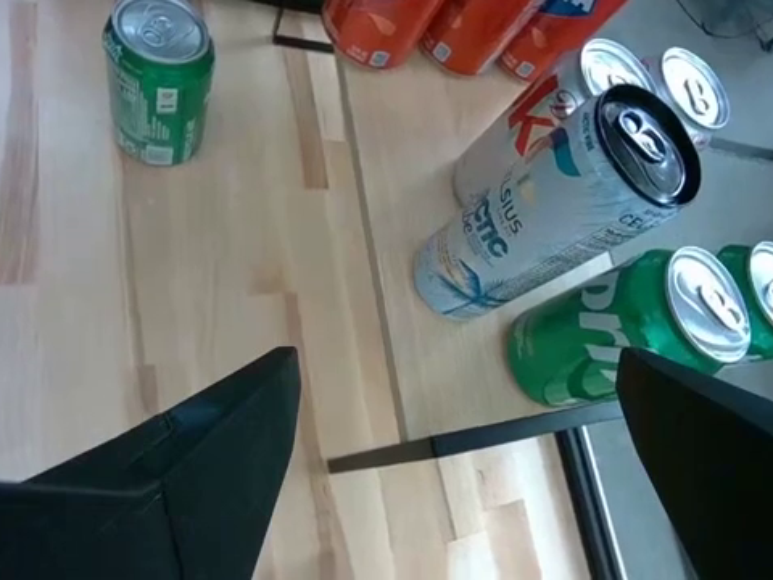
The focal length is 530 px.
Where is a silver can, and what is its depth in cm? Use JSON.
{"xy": [599, 66], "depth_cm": 26.3}
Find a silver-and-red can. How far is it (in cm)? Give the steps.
Pixel: (690, 87)
Edges: (663, 52), (719, 128)
Apparent size = √((719 - 663)² + (128 - 52)²) = 94 px
True size ≈ 5.4 cm
Distance from the camera = focal length · true size / apparent size = 530 · 5.4 / 94 = 30.4 cm
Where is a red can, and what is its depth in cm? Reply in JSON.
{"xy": [525, 53], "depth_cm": 38.8}
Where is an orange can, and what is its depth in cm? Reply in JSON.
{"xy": [374, 26], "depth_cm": 31.5}
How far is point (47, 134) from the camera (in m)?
0.385
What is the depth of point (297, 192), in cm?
46.2
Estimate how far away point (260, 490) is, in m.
0.085
